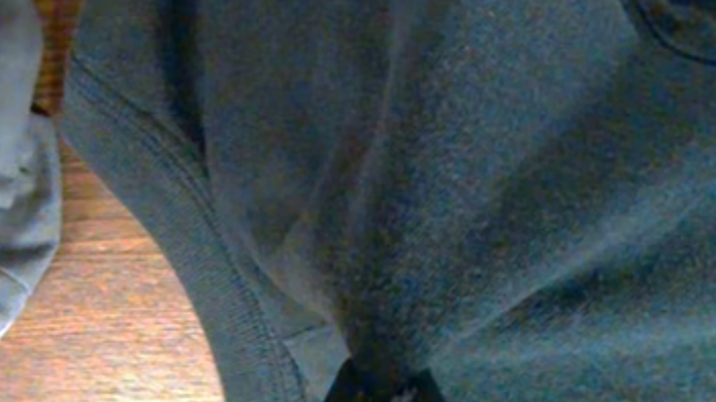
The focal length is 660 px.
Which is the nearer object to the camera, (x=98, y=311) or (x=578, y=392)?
(x=578, y=392)

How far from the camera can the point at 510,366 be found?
16.7cm

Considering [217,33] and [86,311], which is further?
[86,311]

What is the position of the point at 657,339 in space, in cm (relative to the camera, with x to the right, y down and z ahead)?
(7.6, 3.5, 16.6)

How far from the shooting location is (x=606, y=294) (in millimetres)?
163

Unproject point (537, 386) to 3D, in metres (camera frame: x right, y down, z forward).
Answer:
(0.047, 0.048, 0.173)

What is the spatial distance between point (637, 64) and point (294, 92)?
0.086 meters

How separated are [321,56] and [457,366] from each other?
0.273 ft

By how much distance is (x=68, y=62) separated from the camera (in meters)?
0.176

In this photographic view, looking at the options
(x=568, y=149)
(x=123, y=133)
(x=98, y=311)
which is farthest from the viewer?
(x=98, y=311)

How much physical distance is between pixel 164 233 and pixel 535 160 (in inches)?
4.00

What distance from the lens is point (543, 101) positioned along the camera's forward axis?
0.500 ft

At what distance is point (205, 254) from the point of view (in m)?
0.183

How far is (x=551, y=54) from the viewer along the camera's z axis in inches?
5.97

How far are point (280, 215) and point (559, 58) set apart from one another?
78 mm

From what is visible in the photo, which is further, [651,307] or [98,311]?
[98,311]

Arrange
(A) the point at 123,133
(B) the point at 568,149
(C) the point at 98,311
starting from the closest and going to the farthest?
1. (B) the point at 568,149
2. (A) the point at 123,133
3. (C) the point at 98,311

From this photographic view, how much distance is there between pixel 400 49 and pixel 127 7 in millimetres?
73

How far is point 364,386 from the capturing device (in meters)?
0.083

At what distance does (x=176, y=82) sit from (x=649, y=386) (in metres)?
0.147

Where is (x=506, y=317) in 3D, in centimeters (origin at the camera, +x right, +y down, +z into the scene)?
(3.6, 2.8, 16.0)

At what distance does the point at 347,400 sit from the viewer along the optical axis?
0.079 m

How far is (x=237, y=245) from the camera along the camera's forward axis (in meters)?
0.176
